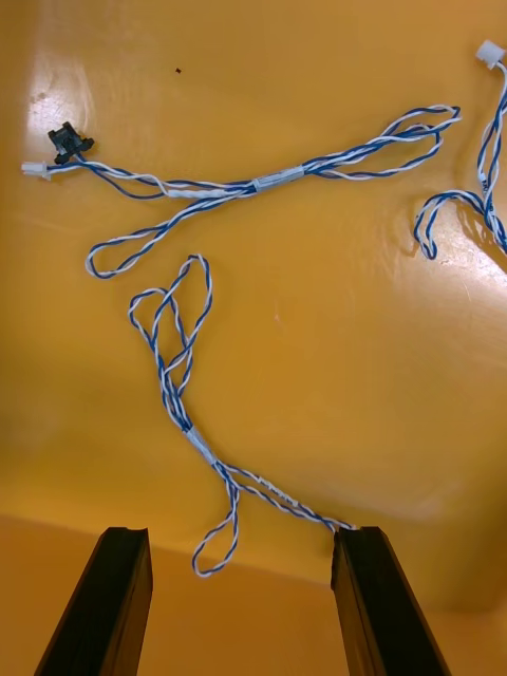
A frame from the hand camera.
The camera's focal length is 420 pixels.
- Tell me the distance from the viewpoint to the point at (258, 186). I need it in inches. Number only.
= 6.1
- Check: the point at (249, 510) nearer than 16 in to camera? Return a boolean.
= True
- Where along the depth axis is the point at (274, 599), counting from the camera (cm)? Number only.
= 19.6
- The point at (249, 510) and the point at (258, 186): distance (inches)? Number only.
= 5.7
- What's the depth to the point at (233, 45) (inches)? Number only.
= 5.8
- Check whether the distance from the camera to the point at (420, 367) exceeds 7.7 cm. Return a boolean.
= True
